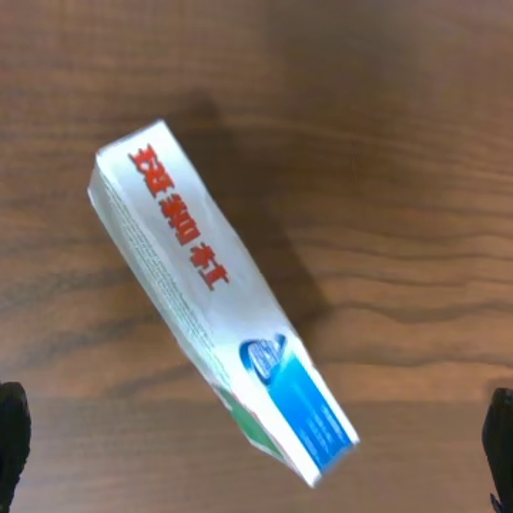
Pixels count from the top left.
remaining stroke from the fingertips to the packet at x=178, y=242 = 53 mm.
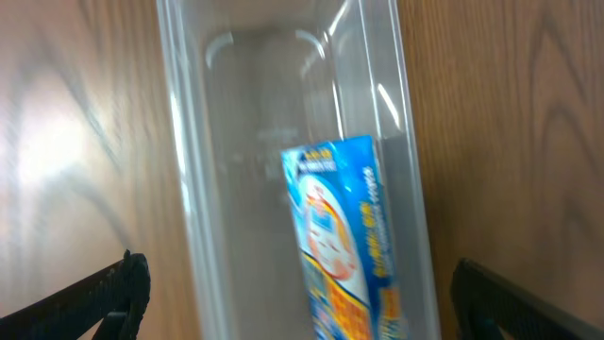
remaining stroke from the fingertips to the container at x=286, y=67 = 203 mm.
